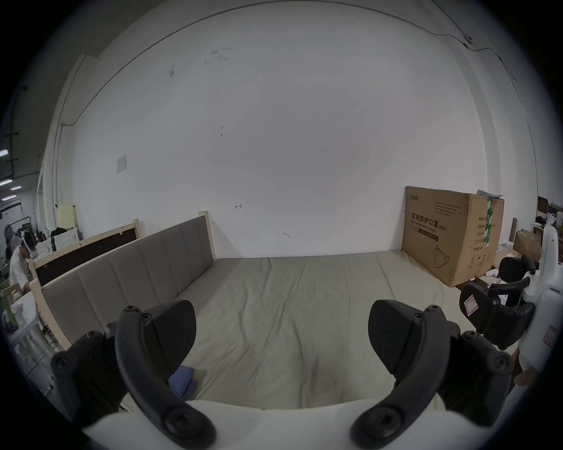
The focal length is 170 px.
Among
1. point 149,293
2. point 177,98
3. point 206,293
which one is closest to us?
point 149,293

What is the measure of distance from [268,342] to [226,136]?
48.99 inches

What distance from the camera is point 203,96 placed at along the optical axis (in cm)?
97.7

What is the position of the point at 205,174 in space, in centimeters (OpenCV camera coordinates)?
(-57.4, -38.8, 113.0)

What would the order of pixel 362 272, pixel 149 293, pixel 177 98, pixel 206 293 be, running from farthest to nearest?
pixel 177 98
pixel 362 272
pixel 206 293
pixel 149 293

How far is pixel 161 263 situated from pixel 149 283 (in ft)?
0.414

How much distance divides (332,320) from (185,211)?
1.270 metres

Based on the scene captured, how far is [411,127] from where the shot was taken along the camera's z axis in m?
0.896

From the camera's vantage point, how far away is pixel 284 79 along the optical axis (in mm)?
916

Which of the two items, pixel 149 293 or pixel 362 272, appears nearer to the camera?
pixel 149 293

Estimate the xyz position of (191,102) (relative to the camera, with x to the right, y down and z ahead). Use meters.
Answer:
(-0.741, -1.016, 0.993)

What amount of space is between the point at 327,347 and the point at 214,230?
1.097 metres

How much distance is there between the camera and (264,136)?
3.400 ft

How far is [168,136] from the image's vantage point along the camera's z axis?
107.2cm

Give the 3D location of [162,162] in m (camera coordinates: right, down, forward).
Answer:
(-1.021, -0.542, 1.129)

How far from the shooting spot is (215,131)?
1.049 m

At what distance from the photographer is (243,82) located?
3.079ft

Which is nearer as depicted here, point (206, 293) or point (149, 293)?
point (149, 293)

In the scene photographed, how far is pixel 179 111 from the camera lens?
1.015 m

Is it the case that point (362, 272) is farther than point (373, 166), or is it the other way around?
point (373, 166)

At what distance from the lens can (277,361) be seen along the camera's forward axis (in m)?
0.401

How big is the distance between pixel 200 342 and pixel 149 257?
43.7cm

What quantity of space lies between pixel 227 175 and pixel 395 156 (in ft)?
4.067
